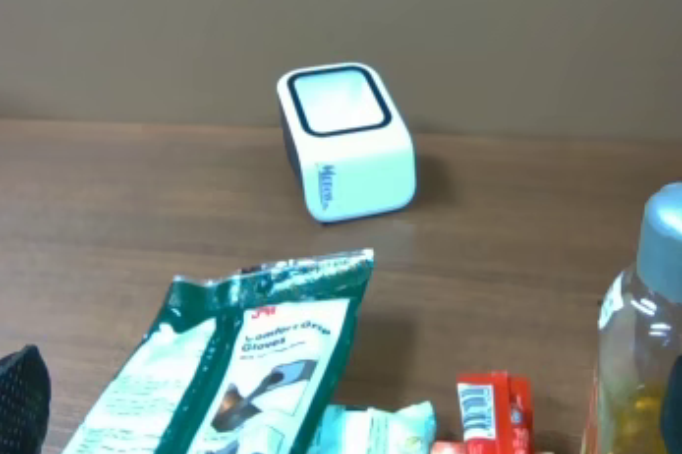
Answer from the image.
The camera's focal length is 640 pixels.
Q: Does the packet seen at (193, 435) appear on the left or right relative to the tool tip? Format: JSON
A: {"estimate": "left"}
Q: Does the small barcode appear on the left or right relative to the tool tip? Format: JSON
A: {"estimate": "right"}
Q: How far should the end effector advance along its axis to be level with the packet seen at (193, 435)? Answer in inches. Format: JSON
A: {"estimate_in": 5.5}
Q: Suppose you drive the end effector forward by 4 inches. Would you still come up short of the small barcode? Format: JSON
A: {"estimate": true}
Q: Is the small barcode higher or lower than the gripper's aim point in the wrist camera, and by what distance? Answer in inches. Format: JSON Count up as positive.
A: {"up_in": -5.9}
